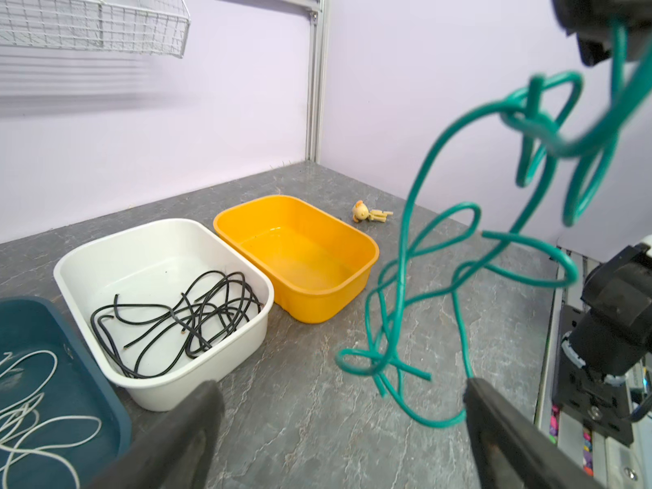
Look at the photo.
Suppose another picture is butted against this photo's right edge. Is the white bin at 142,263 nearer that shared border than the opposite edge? no
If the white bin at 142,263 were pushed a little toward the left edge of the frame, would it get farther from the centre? yes
